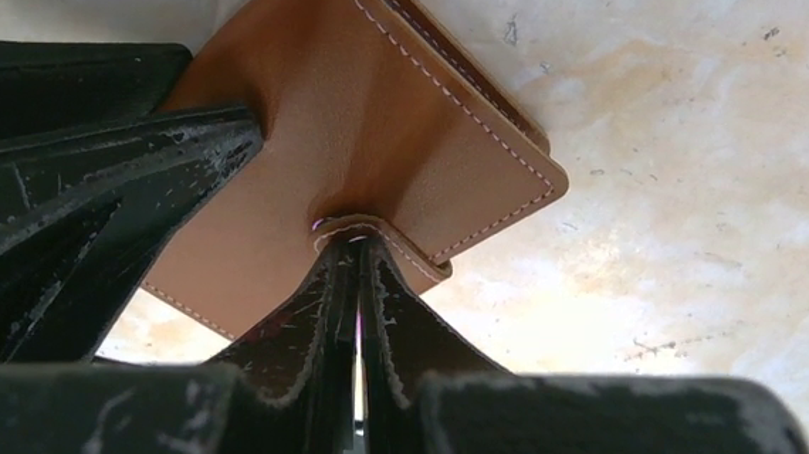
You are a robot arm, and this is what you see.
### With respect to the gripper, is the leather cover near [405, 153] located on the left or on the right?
right

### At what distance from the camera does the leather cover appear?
approximately 13.1 cm

